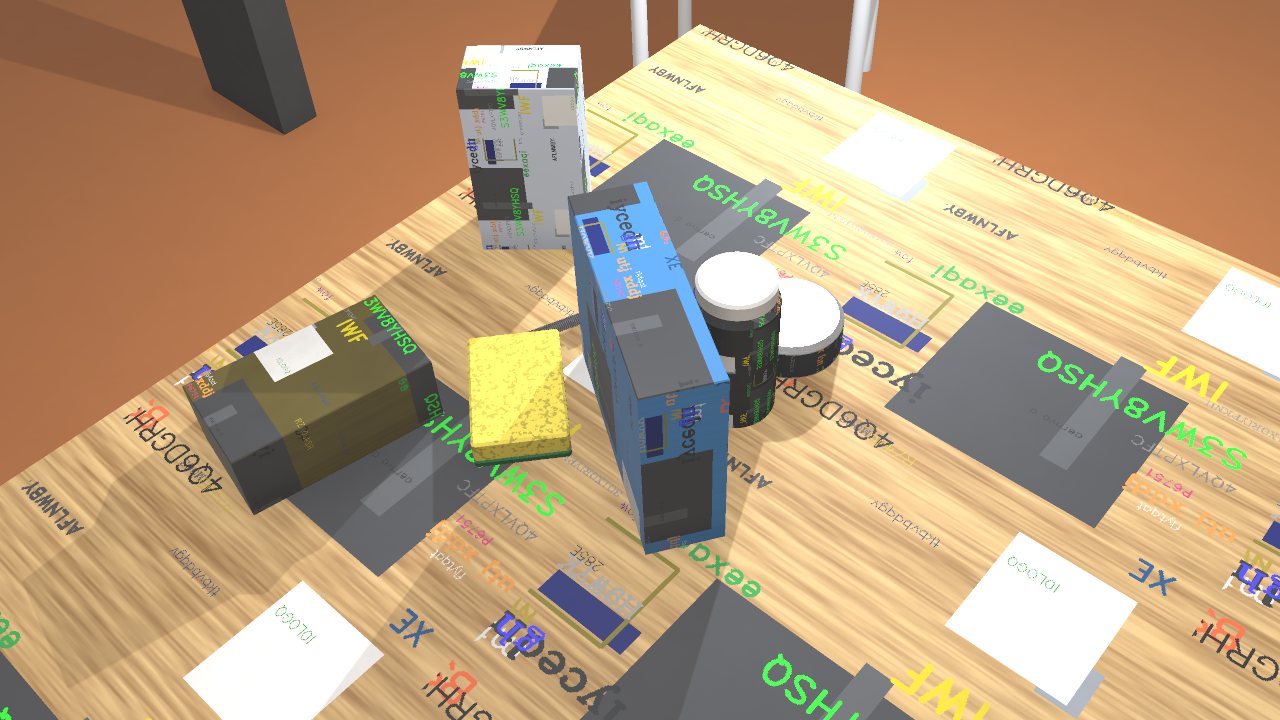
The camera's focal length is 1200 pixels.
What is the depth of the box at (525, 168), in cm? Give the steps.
Actual span ≈ 17.5 cm
Edge pixels: (516, 45), (532, 248)
Span in pixels = √((532 − 516)² + (248 − 45)²) = 204 px
Depth = focal length × actual span / span in pixels = 1200 × 17.5 / 204 = 102.9 cm
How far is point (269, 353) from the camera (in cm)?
88.7
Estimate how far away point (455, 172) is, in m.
2.30
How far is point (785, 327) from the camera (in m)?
0.92
